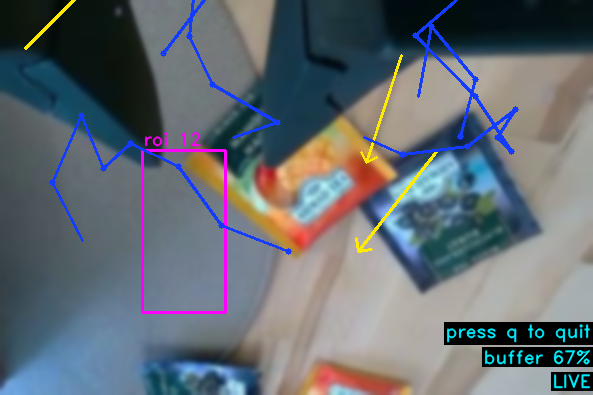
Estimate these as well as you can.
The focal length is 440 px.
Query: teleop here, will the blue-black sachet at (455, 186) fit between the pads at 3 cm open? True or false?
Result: false
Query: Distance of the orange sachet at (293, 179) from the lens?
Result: About 20.6 cm from the camera.
